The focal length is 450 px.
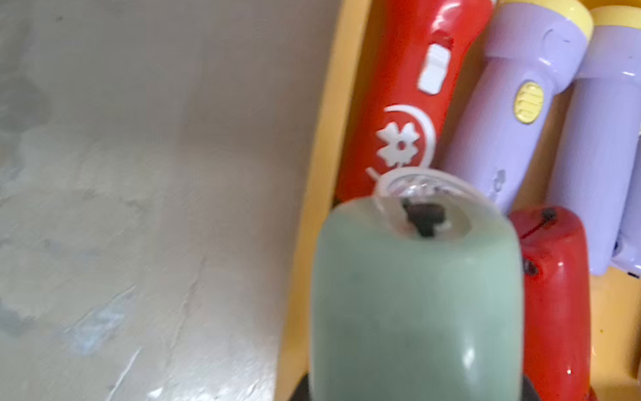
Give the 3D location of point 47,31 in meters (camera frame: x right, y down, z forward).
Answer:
(-0.097, -0.060, 0.186)

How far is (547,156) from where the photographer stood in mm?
221

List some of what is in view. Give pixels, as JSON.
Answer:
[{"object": "pale green flashlight", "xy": [415, 348]}]

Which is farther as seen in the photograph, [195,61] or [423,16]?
[195,61]

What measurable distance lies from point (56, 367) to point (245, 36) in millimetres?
138

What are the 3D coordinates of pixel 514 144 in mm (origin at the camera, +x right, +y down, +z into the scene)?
(84, -23, 179)

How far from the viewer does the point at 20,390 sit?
0.660 ft

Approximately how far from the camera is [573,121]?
200 millimetres

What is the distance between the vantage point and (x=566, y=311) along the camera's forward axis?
17.4 cm

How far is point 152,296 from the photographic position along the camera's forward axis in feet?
0.666

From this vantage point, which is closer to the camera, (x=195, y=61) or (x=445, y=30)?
(x=445, y=30)

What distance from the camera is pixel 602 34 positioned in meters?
0.184

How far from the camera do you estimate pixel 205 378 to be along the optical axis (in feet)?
0.688

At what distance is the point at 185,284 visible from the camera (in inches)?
8.04

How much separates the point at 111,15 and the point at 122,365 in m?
0.128

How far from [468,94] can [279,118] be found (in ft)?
0.293

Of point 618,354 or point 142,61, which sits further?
point 618,354

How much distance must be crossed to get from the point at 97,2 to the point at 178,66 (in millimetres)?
34
